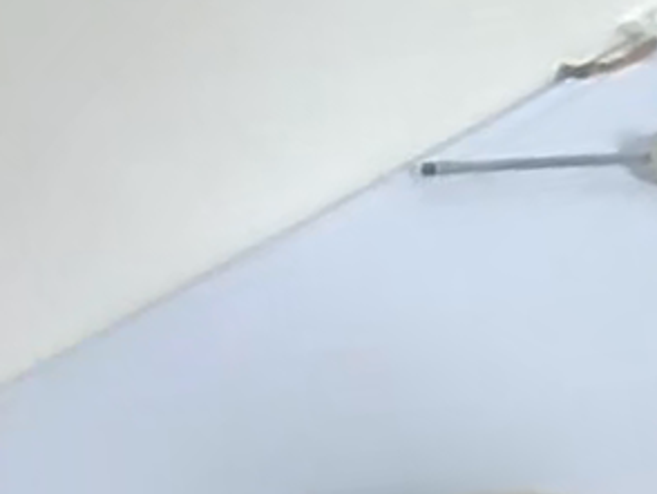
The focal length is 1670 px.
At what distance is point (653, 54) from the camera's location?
765 mm

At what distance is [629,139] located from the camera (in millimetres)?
731

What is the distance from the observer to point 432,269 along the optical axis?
2.416ft

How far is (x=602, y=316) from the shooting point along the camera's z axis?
0.700 metres

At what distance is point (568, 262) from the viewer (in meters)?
0.714

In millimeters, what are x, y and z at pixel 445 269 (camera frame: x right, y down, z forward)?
(52, 10, 733)

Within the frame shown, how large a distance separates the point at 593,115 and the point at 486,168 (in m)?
0.056

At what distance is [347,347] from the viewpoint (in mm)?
732

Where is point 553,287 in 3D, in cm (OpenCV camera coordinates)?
(9.6, 1.7, 71.3)

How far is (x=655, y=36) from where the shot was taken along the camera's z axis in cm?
76.6

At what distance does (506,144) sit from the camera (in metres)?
0.747

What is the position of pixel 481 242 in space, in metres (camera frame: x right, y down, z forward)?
(0.067, -0.002, 0.732)

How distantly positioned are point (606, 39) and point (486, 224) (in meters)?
0.112

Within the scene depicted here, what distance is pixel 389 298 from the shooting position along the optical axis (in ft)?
2.418
